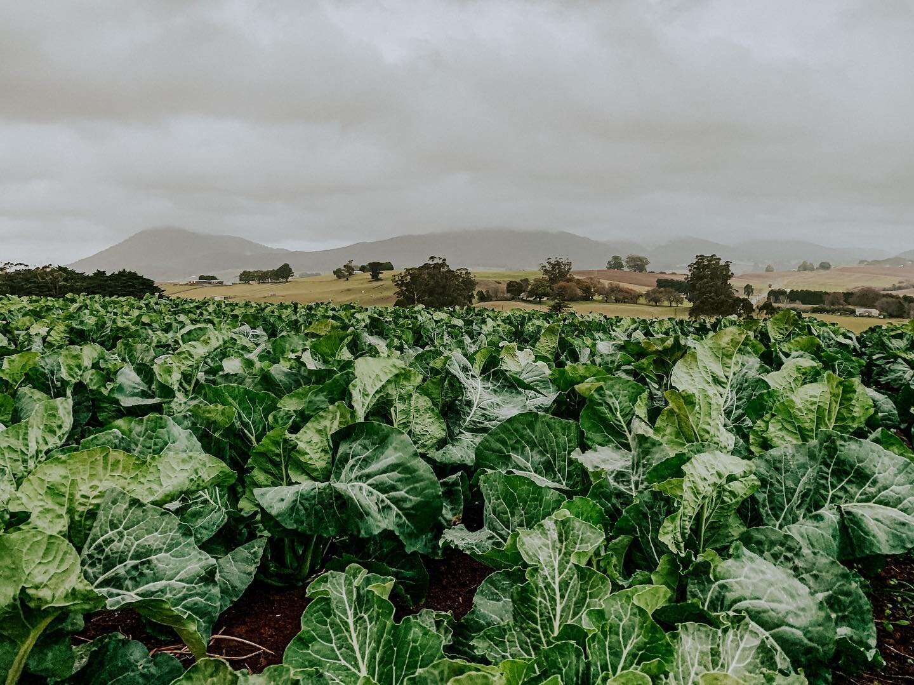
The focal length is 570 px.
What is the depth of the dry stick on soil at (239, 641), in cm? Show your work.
Edge pixels: (211, 638), (273, 651)
Actual size ≈ 25.4 cm
Size in pixels = √((273 − 211)² + (651 − 638)²) = 63 px
Distance = focal length × actual size ÷ size in pixels = 570 × 25.4 ÷ 63 = 229.8 cm
